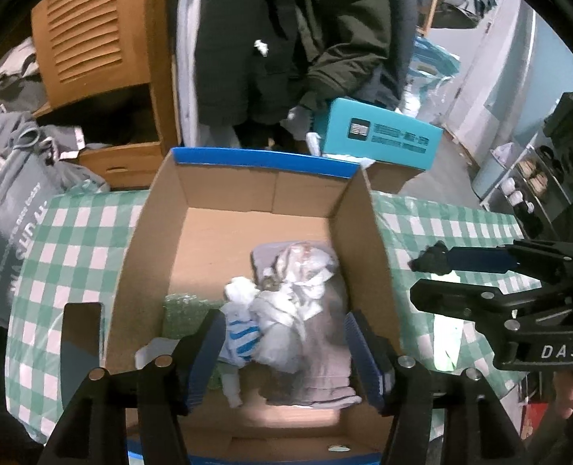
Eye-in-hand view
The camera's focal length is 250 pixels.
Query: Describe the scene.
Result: An open cardboard box holding a soft toy and some fabric items sits on a green and white checkered cloth. Black gripper parts reach in from the bottom and right edges. Behind it are hanging dark clothes, wooden furniture, a teal box and a rack of shoes.
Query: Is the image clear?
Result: Yes, it's bright and mostly sharp, with the box contents easy to see.
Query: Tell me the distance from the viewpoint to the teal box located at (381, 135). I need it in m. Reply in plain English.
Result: Maybe 0.526 metres.
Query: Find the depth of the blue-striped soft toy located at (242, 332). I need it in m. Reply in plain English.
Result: Approximately 0.213 metres.
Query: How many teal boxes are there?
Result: Just one.
